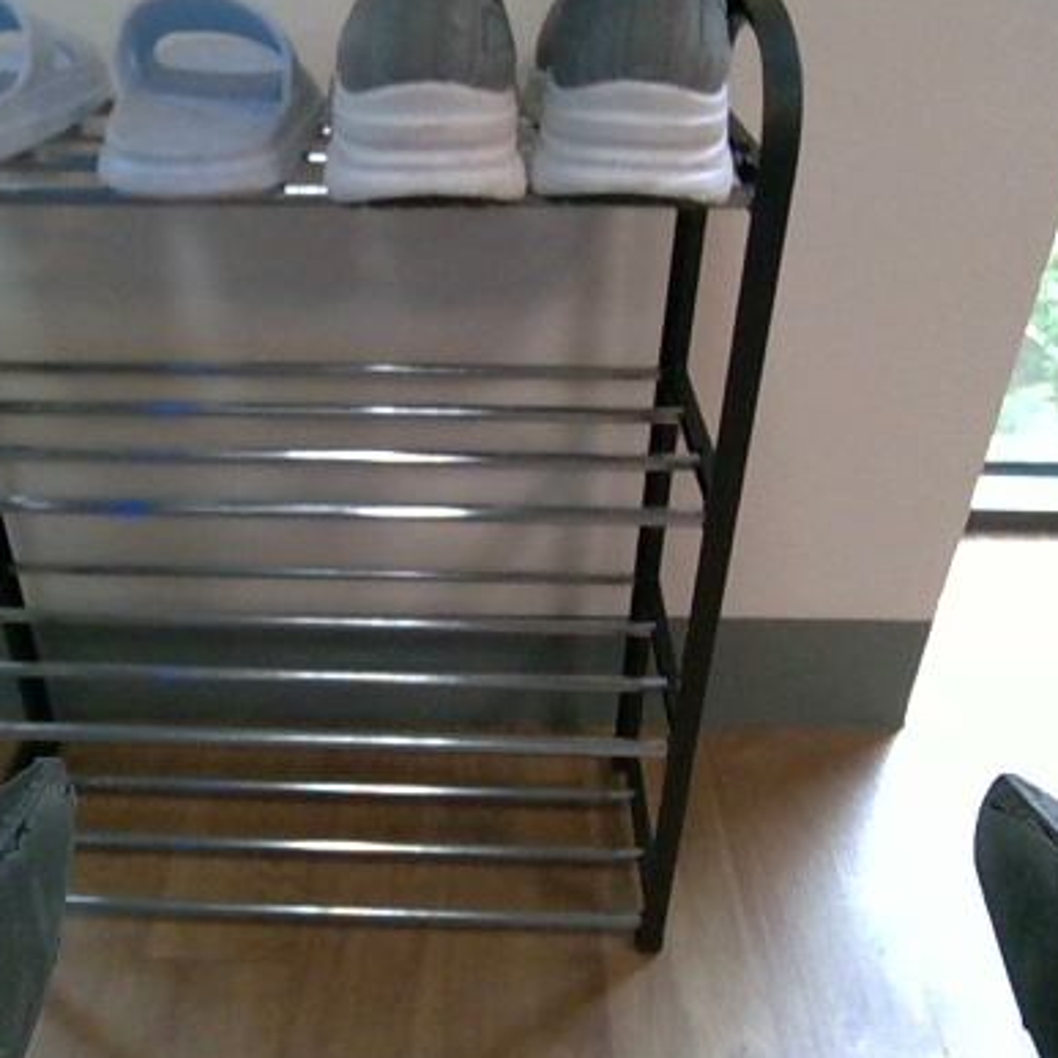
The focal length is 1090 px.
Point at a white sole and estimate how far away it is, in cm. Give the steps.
Position in the image: (411, 140)
Endpoints: (332, 142), (515, 142)
Size in pixels = 515 − 332 = 183 px
Physical size ≈ 7.9 cm
Depth = focal length × physical size ÷ size in pixels = 1090 × 7.9 ÷ 183 = 47.1 cm
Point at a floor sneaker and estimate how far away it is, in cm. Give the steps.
Position in the image: (427, 50)
Endpoints: (340, 45), (512, 42)
Size in pixels = √((512 − 340)² + (45 − 42)²) = 172 px
Physical size ≈ 7.4 cm
Depth = focal length × physical size ÷ size in pixels = 1090 × 7.4 ÷ 172 = 46.9 cm
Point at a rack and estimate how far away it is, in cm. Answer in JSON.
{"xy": [526, 805], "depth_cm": 90.2}
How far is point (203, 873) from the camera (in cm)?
83.7
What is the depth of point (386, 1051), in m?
0.721
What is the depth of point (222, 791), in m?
0.897
